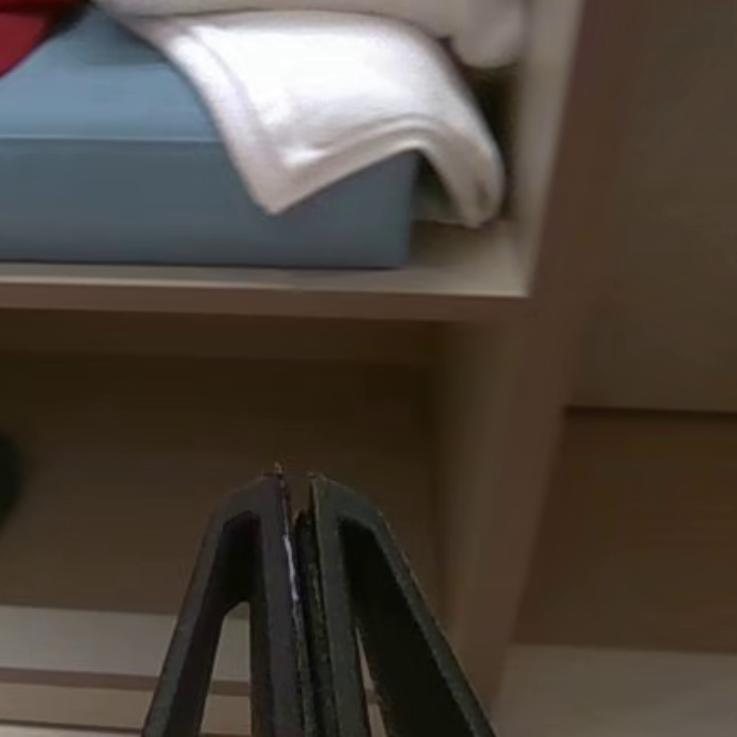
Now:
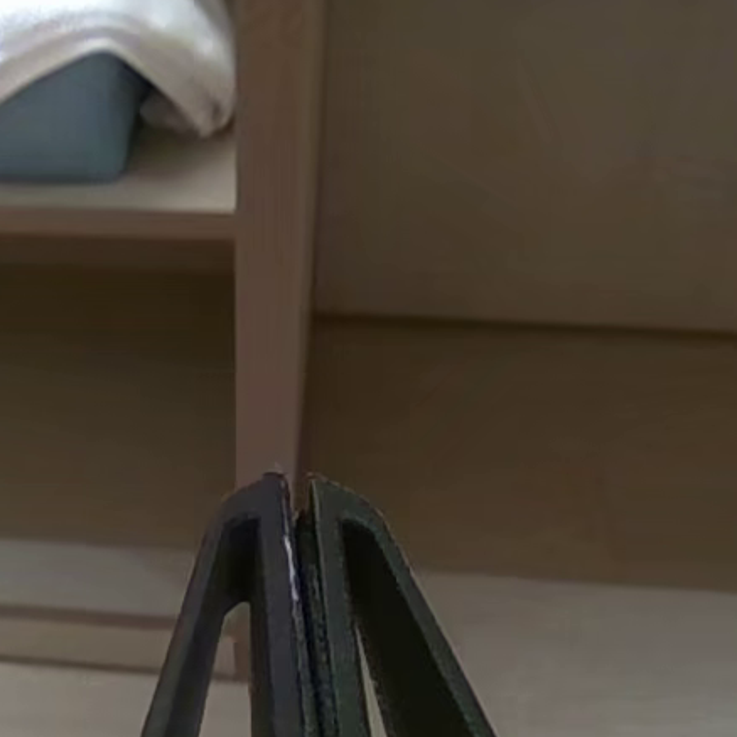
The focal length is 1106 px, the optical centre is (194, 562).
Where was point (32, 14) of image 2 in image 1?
[352, 115]
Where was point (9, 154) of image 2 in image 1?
[305, 243]
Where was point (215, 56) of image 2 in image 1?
[488, 155]
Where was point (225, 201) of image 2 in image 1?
[513, 286]
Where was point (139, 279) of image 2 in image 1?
[290, 370]
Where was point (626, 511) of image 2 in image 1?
out of view
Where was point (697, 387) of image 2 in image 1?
out of view
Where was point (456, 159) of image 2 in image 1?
[602, 257]
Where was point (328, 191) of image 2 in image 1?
hidden
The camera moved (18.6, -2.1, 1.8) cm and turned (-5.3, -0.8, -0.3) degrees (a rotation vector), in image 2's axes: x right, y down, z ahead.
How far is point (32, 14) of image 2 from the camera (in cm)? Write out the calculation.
In image 1: (352, 115)
Lens distortion: small
Corrected for the turn = (352, 115) rotated by (5.3, 0.8, 0.3) degrees = (378, -9)
Disparity in x = 378 - 32 = 346 px
Pixels from centre = 378 - 194 = 184 px
Depth = (focal length * move right - pixels from centre * move ahead) / disparity = (1106 * 18.6 - 184 * 1.8) / 346 = (20571.6 - 331.2) / 346 = 20240.4 / 346 = 58.5 cm
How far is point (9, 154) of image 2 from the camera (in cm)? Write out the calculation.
In image 1: (305, 243)
Lens distortion: small
Corrected for the turn = (305, 243) rotated by (5.3, 0.8, 0.3) degrees = (326, 129)
Disparity in x = 326 - 9 = 317 px
Pixels from centre = 326 - 194 = 132 px
Depth = (focal length * move right - pixels from centre * move ahead) / disparity = (1106 * 18.6 - 132 * 1.8) / 317 = (20571.6 - 237.6) / 317 = 20334 / 317 = 64.1 cm
